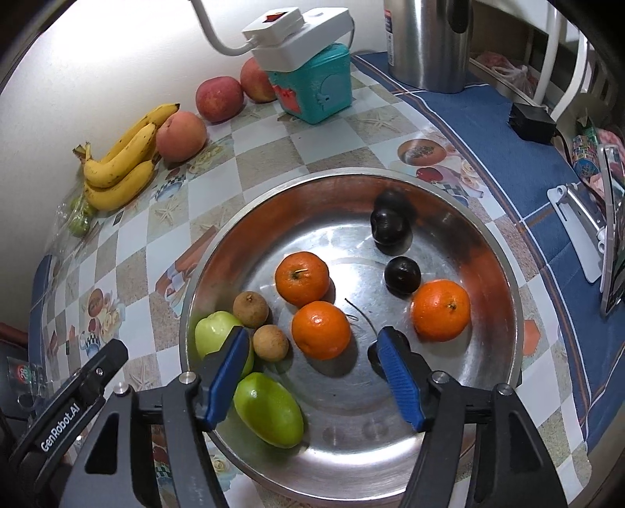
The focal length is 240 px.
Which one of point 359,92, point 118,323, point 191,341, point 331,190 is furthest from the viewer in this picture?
point 359,92

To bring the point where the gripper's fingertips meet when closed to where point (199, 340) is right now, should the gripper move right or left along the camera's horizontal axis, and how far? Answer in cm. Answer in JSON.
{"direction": "left", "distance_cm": 7.6}

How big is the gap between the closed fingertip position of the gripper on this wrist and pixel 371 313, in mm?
53

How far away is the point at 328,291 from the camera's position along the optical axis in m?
0.17

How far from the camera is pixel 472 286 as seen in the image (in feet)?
0.47

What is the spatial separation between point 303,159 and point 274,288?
132 mm

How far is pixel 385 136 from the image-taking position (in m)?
0.21

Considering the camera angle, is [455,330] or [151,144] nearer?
[455,330]

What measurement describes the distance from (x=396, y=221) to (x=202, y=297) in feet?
0.50

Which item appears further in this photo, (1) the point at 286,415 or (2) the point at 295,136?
(2) the point at 295,136

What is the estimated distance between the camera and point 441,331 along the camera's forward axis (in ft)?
0.40

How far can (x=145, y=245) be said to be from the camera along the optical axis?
233mm

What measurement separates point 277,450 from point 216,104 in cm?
39.2

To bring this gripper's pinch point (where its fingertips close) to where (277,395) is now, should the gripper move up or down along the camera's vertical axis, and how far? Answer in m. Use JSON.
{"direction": "down", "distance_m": 0.041}

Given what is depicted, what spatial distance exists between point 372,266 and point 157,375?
8.65 inches

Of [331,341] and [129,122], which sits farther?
[129,122]

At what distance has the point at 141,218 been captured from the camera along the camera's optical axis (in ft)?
0.83

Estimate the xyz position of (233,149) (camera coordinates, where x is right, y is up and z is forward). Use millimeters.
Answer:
(-94, 144, 253)

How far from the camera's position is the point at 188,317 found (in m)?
0.16

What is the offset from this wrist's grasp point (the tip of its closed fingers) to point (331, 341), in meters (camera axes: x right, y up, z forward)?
(0.010, -0.005, 0.004)

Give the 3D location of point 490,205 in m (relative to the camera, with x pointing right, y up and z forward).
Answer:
(0.161, 0.057, 0.167)

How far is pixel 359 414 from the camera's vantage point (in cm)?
14.0

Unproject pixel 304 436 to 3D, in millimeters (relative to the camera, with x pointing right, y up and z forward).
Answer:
(-5, -119, 141)

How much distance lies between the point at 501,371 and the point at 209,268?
21.7 centimetres

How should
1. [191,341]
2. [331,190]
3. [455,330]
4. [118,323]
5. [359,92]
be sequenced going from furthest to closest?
[359,92]
[118,323]
[331,190]
[191,341]
[455,330]

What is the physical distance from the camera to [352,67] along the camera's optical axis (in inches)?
11.28

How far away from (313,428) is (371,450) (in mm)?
45
